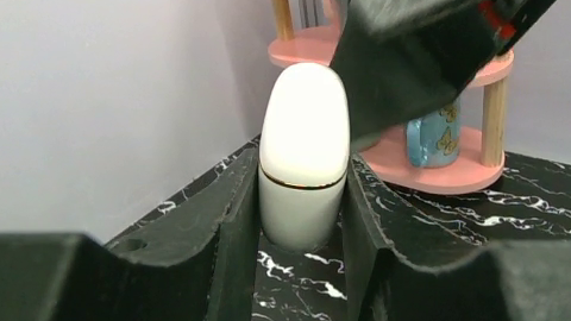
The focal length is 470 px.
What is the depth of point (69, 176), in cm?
62.9
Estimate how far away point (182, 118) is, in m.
0.77
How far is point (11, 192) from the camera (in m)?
0.57
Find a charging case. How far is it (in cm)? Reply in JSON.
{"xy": [305, 128], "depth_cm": 11.2}
